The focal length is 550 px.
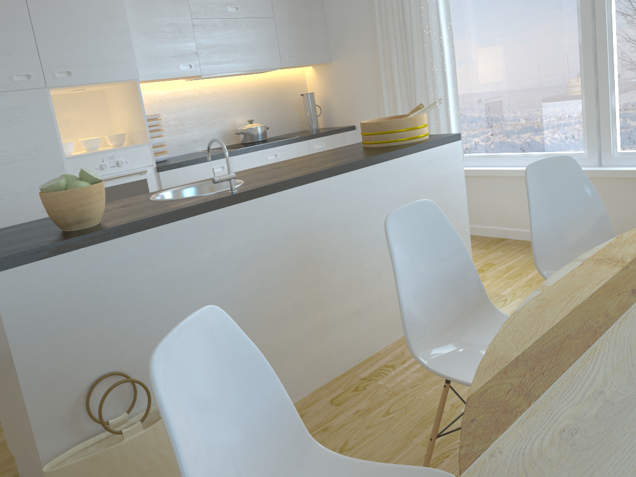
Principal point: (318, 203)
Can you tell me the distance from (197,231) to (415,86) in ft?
9.38

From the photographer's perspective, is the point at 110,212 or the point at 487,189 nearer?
the point at 110,212

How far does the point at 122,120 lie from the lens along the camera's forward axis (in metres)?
4.00

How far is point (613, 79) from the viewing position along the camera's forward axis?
11.4ft

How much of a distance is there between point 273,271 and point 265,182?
0.37 meters

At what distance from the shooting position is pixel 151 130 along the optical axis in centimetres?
410

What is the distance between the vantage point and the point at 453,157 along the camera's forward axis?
3.07 m

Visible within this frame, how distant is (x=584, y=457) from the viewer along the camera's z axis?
77cm

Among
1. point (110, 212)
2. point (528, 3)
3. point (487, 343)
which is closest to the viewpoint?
point (487, 343)

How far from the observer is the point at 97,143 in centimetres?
379

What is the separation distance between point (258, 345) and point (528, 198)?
1.21 meters

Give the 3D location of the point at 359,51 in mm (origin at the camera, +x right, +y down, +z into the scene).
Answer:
(365, -1341, 4852)

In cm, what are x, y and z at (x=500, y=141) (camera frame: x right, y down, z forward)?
(138, -47, 417)

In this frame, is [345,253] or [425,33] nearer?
[345,253]

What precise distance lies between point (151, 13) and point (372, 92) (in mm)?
1943

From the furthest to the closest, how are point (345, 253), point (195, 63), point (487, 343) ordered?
point (195, 63) > point (345, 253) > point (487, 343)

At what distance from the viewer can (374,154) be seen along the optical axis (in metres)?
2.68

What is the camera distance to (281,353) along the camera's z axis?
2.30 m

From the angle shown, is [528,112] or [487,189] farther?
[487,189]

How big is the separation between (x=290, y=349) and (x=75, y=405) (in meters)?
0.88

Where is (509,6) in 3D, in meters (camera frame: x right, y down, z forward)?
(1.35, -1.39, 3.87)

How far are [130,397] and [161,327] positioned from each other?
9.8 inches

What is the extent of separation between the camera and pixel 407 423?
211 centimetres
